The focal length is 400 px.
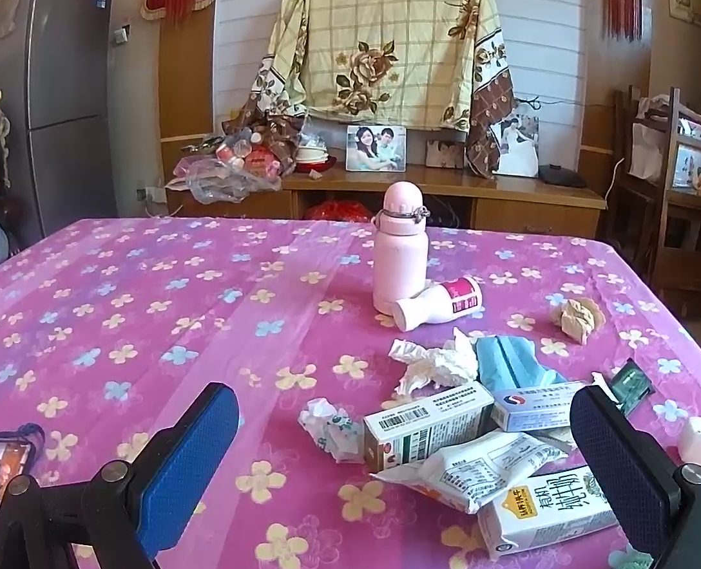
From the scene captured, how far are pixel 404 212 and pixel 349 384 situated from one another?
20.8 centimetres

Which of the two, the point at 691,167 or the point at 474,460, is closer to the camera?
the point at 474,460

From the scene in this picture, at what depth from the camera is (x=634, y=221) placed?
1380 mm

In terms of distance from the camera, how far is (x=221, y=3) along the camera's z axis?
1506 mm

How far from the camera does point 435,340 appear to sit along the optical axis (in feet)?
1.51

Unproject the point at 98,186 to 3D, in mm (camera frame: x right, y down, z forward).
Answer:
(-1267, -472, 1644)

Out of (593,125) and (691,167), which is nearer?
(691,167)

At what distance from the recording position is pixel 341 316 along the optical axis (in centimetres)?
52.1

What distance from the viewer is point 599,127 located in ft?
4.82

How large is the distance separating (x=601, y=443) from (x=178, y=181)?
1.69 metres

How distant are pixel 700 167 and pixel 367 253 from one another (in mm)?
1412

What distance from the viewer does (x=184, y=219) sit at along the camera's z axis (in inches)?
37.25

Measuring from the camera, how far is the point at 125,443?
31.3cm

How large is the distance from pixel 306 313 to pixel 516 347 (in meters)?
0.27

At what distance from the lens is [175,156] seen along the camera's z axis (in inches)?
73.96

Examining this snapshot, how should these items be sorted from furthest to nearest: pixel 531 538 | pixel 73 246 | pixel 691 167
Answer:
pixel 691 167 → pixel 73 246 → pixel 531 538

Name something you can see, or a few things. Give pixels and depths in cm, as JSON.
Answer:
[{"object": "table", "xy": [87, 311], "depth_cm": 53.5}]

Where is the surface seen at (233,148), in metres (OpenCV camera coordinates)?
(-0.509, -0.570, 1.570)
